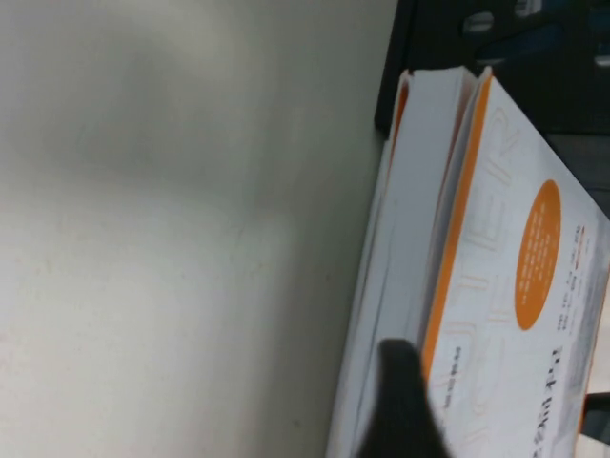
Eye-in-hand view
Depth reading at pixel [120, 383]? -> 0.143 meters
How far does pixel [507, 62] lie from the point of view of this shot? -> 0.188 meters
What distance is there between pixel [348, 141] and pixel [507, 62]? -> 0.061 meters
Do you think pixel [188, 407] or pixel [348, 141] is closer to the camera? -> pixel [188, 407]
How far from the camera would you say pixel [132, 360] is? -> 0.145 meters
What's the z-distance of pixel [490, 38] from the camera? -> 0.192 meters
